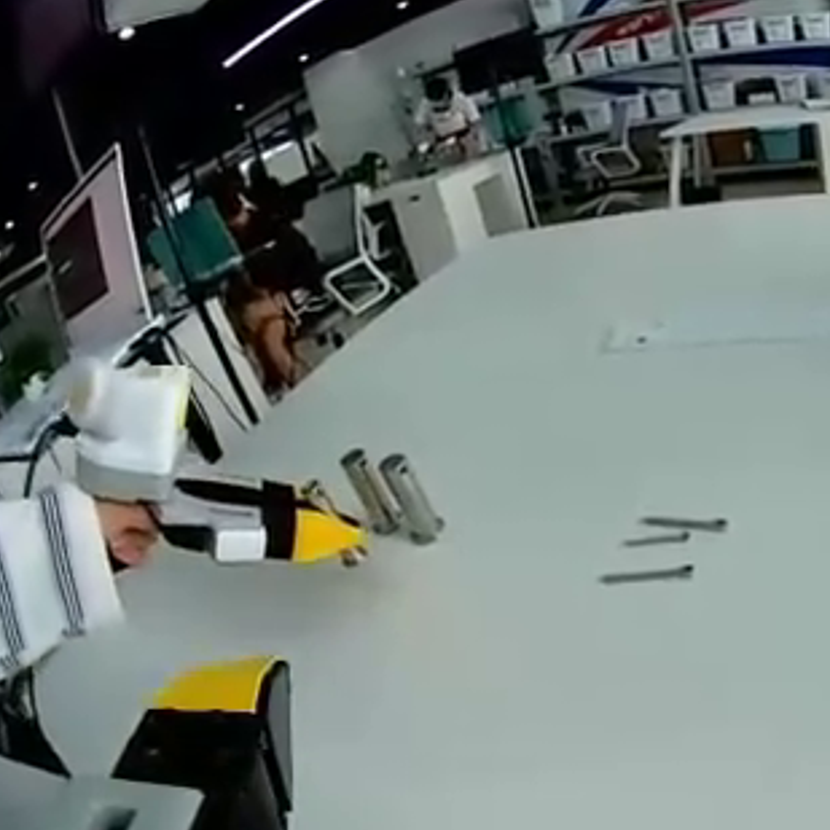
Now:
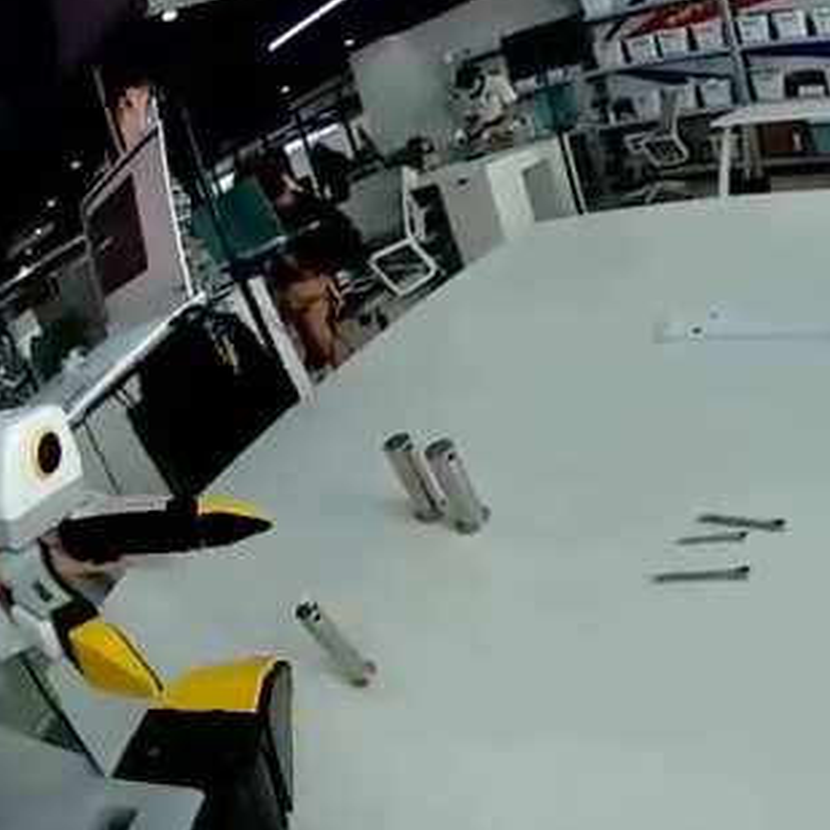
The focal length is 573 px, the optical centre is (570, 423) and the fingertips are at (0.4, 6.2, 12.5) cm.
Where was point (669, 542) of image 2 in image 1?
[615, 545]
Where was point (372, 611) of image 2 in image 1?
[327, 624]
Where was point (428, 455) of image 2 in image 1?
[382, 469]
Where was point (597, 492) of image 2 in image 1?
[547, 500]
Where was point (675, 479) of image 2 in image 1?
[621, 484]
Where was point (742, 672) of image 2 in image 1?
[690, 668]
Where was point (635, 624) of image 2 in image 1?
[588, 628]
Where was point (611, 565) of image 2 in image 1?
[563, 570]
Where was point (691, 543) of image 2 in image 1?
[636, 545]
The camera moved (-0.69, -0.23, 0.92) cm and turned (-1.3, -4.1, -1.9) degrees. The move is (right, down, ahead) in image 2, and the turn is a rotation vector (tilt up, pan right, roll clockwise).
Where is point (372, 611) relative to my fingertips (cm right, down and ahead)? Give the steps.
In image 1: (327, 624)
Lens distortion: too large to triangulate
Depth ≈ 33.6 cm
Right of the camera ≈ -12.7 cm
Down from the camera ≈ 12.0 cm
Offset = (right, down, depth) - fingertips = (-12.7, 12.0, 33.6) - (0.4, 6.2, 12.5) = (-13.1, 5.8, 21.1) cm
Between the fingers? no
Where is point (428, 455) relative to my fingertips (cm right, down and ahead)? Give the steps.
In image 1: (382, 469)
Lens distortion: small
Without the rotation = (382, 469) rotated by (1.3, 4.1, 1.9) degrees = (426, 450)
Shift in y = 450 - 455 = -5 px, too small to triangulate
Depth ≈ 35.3 cm
Right of the camera ≈ -9.0 cm
Down from the camera ≈ 2.0 cm
Offset = (right, down, depth) - fingertips = (-9.0, 2.0, 35.3) - (0.4, 6.2, 12.5) = (-9.4, -4.2, 22.8) cm
Between the fingers? no
